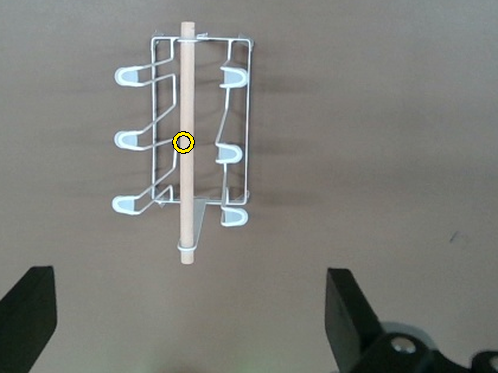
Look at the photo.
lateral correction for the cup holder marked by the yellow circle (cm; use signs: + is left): 2.6
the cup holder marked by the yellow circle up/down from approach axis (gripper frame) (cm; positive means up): 1.6
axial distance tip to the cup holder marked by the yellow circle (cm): 29.8
